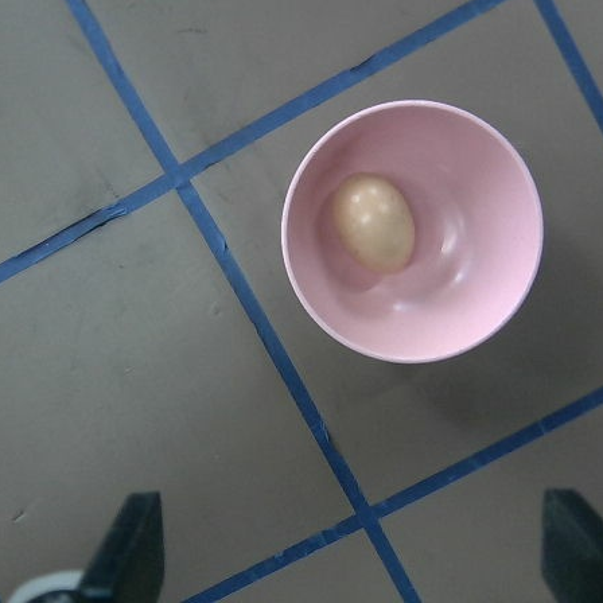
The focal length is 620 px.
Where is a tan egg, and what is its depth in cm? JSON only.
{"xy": [372, 213], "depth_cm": 33.9}
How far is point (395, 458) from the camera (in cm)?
38.7
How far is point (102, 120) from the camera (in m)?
0.375
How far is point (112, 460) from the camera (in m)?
0.390
